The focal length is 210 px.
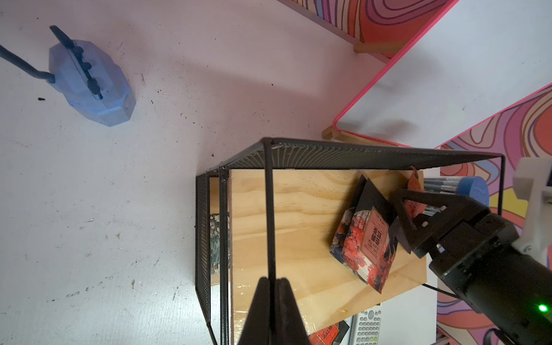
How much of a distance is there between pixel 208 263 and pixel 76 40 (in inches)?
9.05

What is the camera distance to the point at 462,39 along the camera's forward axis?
26.5 cm

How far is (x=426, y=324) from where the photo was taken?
590 mm

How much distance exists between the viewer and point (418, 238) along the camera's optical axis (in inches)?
8.50

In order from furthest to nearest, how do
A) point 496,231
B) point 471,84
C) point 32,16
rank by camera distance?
1. point 471,84
2. point 32,16
3. point 496,231

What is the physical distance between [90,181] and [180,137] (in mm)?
118

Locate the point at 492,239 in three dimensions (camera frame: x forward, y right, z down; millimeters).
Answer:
(175, 179, 52)

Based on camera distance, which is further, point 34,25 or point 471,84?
point 471,84

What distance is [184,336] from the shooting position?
0.293m

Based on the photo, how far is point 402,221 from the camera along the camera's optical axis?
240mm

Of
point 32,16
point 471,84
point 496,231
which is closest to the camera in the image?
point 496,231

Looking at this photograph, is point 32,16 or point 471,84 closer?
point 32,16

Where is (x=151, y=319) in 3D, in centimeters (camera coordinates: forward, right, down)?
(27.4, -16.9, 18.7)

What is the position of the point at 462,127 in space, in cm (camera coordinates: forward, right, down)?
(46.5, 41.1, -9.3)

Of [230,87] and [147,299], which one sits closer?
[147,299]

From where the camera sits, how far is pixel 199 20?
31.6 centimetres

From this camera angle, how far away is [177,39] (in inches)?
11.82

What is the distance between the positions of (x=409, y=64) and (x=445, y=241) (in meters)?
0.219

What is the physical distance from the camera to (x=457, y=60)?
29.5 cm

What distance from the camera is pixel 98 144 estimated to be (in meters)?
0.252

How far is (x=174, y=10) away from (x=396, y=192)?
0.392 metres

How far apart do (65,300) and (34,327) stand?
3.3cm

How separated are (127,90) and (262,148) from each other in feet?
0.723
